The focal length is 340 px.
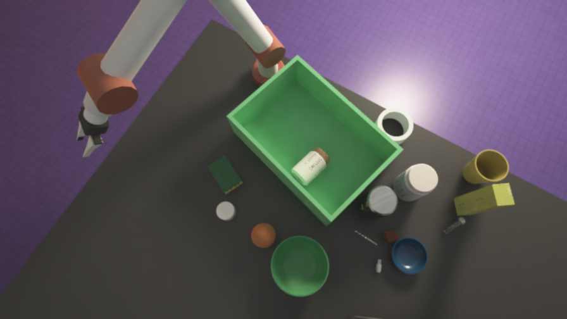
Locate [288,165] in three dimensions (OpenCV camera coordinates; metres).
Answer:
(0.015, 0.017, 0.965)

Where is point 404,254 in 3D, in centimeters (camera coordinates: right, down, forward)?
(31.8, 25.1, 89.0)

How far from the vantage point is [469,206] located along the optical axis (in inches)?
33.66

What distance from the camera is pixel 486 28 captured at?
1825 millimetres

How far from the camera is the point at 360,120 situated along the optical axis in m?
0.90

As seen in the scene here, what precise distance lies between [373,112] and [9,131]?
180.7cm

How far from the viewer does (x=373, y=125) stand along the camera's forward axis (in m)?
0.87

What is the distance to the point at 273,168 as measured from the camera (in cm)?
90.7

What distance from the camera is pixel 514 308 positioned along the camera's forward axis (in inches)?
33.56

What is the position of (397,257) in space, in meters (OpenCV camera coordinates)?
(0.298, 0.258, 0.886)

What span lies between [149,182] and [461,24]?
1.79 m

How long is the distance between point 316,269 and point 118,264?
20.71 inches

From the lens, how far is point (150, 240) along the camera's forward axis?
3.012 ft

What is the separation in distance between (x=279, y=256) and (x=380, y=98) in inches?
44.76

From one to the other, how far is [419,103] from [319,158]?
40.88 inches

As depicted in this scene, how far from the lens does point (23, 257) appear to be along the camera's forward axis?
1546 mm

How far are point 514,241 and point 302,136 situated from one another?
2.082ft

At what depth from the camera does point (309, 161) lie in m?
0.91

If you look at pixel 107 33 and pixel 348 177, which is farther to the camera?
pixel 107 33
